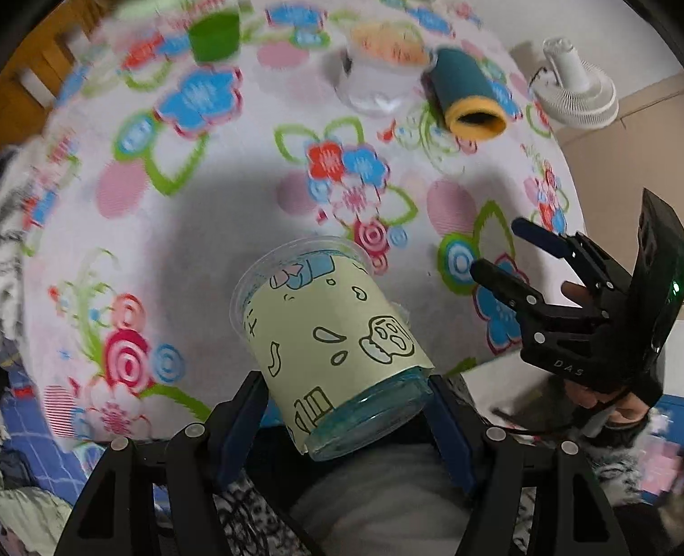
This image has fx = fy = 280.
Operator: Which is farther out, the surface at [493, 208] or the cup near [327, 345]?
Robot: The surface at [493, 208].
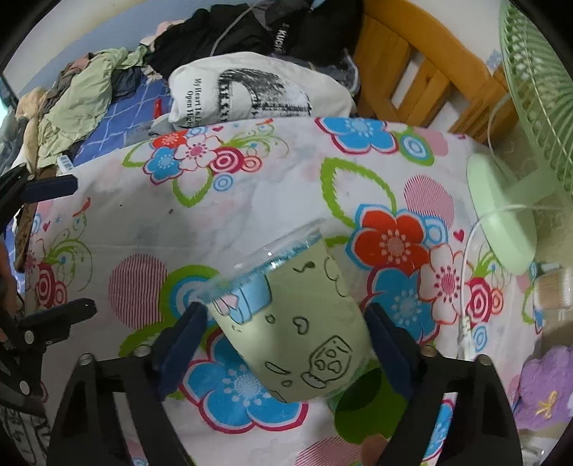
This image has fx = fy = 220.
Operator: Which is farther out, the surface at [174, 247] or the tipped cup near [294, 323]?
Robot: The surface at [174, 247].
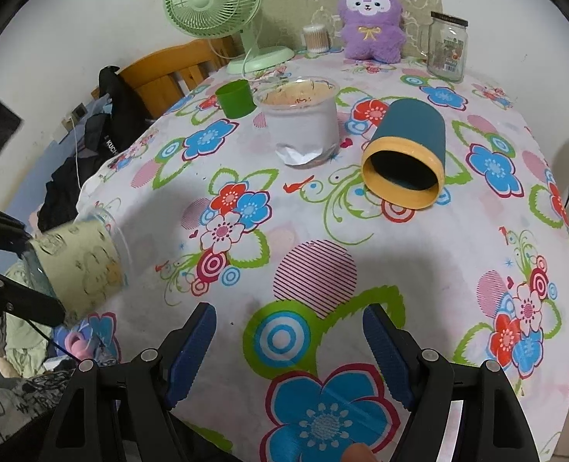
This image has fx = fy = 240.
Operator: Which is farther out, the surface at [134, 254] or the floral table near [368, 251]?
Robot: The surface at [134, 254].
